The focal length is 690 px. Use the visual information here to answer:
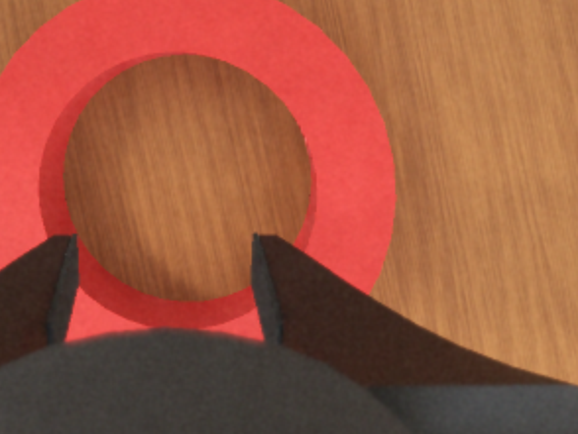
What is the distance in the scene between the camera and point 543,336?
0.221 m

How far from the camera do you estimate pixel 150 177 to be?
0.207 metres

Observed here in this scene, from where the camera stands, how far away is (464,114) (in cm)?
20.7

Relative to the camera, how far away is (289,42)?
17.7 centimetres

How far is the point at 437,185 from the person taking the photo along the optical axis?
0.692ft

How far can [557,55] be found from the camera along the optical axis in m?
0.205

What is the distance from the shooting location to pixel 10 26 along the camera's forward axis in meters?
0.196
